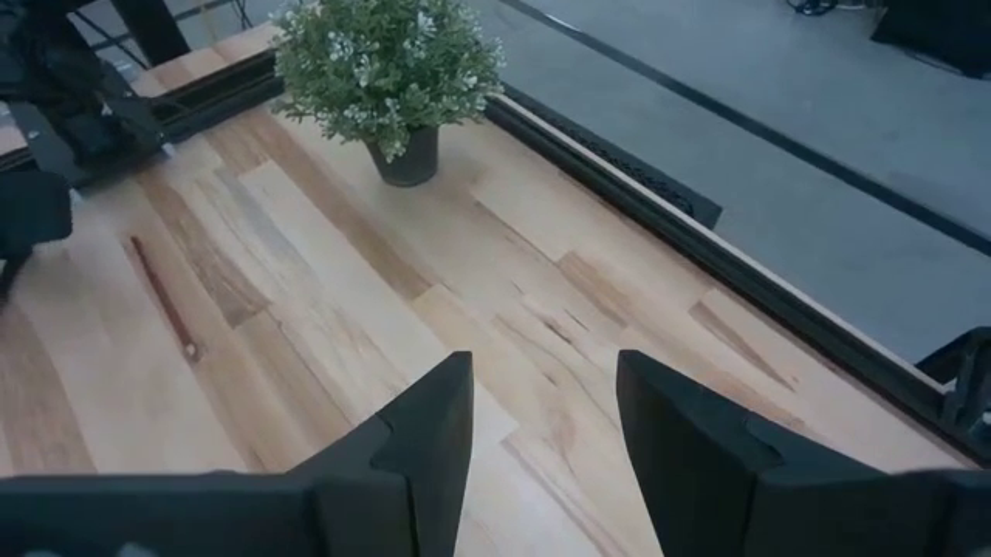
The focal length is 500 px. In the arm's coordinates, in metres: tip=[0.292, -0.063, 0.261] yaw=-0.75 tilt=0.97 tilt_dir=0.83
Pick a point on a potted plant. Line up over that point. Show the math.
Potted plant: pixel (387, 62)
Where the gripper would land: (516, 544)
Offset right in the picture ≈ -0.098 m
Offset up in the picture ≈ 0.318 m
Picture right, in the arm's axes = (cos(yaw), sin(yaw)) = (cos(-0.75), sin(-0.75)) = (0.732, -0.682)
Picture up, in the arm's axes = (-sin(yaw), cos(yaw)) = (0.682, 0.732)
Move = offset right * picture right + offset up * picture up = -0.098 * (0.732, -0.682) + 0.318 * (0.682, 0.732) = (0.145, 0.300) m
New position = tip + move = (0.292, -0.063) + (0.145, 0.300) = (0.437, 0.237) m
Length of the move = sqrt(0.145^2 + 0.300^2) = 0.333 m
Lined up to begin with (within 0.02 m)? 0.333 >= 0.02, so no
